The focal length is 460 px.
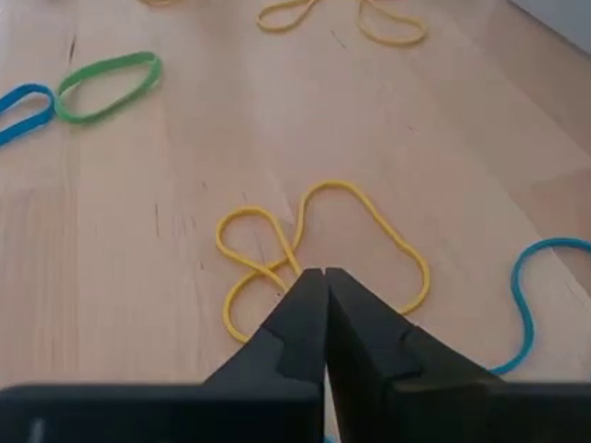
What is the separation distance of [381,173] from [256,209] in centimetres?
6.1

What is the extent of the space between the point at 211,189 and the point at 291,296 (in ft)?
0.45

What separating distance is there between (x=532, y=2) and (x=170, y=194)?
245mm

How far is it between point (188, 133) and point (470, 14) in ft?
0.66

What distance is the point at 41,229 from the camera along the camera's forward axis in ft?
0.66

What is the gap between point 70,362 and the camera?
16.2 centimetres

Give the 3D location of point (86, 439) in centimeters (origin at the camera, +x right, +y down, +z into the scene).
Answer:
(-1.6, 1.7, 3.5)

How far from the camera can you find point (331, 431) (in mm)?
144

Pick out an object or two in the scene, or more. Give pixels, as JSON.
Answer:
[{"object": "yellow band", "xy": [317, 234]}]

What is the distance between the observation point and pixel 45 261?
0.626ft

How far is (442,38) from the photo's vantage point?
0.28 metres

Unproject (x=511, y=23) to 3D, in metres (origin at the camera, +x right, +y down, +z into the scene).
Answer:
(0.136, -0.125, 0.289)

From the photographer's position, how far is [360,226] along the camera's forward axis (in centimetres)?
19.5

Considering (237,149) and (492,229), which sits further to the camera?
(237,149)

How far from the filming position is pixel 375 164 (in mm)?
218

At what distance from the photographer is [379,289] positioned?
0.18 m

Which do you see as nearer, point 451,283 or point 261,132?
point 451,283

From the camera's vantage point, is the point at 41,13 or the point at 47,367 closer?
the point at 47,367
